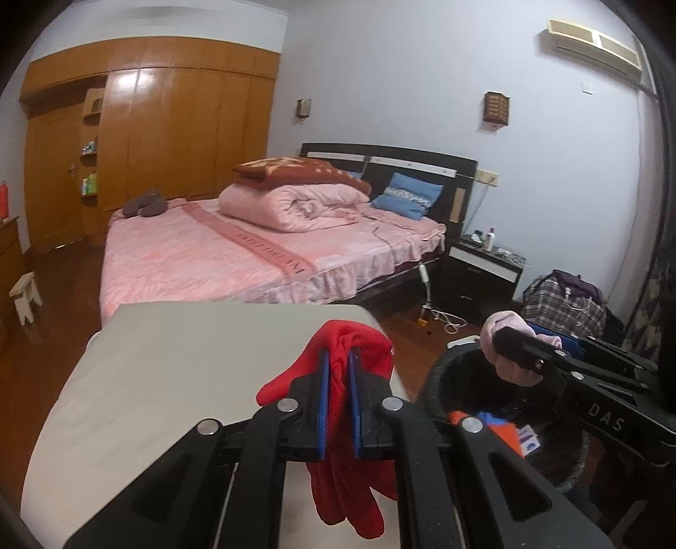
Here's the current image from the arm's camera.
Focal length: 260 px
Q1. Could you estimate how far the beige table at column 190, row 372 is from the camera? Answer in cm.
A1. Roughly 33.0 cm.

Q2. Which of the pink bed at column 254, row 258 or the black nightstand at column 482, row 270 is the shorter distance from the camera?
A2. The pink bed.

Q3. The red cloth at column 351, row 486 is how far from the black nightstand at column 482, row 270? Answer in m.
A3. Roughly 1.554 m.

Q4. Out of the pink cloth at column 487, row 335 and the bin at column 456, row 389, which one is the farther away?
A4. The bin.

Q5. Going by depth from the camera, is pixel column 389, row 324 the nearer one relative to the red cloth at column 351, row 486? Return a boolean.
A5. False

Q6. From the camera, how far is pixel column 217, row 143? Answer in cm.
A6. Roughly 262.4 cm.

